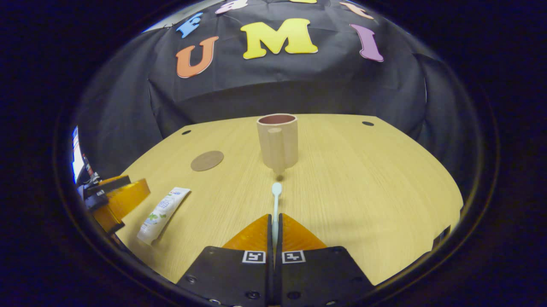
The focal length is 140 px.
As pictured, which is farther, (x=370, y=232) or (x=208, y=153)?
(x=208, y=153)

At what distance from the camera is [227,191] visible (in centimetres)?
23.3

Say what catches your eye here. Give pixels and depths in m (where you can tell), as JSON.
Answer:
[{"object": "cup", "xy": [278, 141], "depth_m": 0.214}, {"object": "toothbrush", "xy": [275, 204]}, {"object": "coaster", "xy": [207, 160], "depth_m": 0.334}, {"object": "tabletop", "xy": [363, 179], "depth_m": 0.222}]

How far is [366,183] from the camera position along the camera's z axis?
211 millimetres

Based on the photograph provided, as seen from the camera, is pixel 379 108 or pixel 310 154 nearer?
pixel 310 154

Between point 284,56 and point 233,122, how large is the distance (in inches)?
17.48

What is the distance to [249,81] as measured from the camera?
549 mm

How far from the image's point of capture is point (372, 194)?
0.19 m

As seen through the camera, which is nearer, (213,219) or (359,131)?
(213,219)

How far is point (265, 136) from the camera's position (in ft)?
0.77

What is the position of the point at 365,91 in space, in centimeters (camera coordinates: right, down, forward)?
(43.9, -37.0, 48.4)

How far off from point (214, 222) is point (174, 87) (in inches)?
35.35

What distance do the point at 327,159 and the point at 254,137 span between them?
0.23 m

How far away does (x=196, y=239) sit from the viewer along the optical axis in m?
0.14

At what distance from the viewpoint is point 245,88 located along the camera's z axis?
22.46 inches

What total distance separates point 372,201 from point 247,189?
0.718 ft

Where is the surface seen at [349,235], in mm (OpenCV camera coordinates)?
(100, 119, 134)

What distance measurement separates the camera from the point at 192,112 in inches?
26.17
